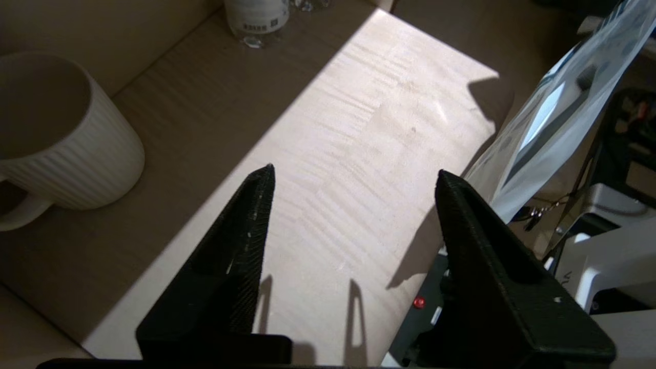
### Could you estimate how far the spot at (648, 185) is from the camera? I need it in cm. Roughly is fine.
47

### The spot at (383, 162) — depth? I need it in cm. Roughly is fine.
34

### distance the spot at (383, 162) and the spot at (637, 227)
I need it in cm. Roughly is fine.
26

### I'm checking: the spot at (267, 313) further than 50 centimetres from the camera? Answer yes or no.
No.

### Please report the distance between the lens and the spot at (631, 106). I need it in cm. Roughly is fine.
51

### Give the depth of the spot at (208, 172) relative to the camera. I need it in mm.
313

